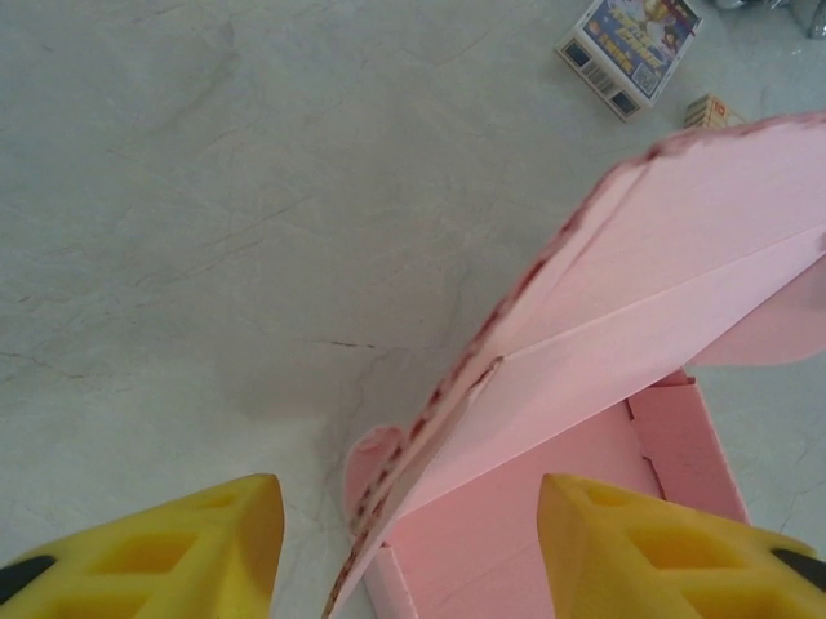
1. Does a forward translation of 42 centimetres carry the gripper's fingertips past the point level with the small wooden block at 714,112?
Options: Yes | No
Yes
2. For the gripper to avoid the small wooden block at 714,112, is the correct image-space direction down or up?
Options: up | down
down
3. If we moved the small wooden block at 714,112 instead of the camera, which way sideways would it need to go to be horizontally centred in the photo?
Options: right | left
left
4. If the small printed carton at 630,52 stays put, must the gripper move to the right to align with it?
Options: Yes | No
Yes
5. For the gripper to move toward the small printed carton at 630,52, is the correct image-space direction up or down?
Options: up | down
up
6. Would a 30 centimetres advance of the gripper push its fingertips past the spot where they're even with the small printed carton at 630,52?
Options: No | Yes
Yes
